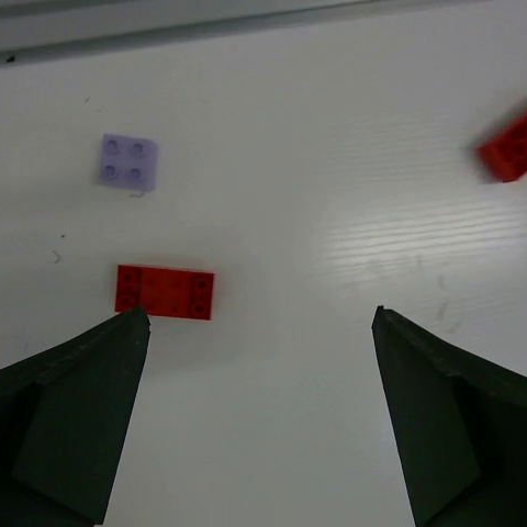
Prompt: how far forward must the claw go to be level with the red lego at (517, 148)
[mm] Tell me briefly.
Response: Approx. 162 millimeters.

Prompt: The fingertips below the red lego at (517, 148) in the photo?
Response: Yes.

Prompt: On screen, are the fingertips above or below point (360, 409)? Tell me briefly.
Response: The fingertips appear above point (360, 409) in the camera image.

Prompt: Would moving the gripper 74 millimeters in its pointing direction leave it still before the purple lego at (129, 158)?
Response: yes

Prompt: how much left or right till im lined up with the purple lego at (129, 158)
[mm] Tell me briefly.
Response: About 89 millimeters to the left.

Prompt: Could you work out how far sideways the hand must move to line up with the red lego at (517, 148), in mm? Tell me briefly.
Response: 169 millimeters to the right, roughly.

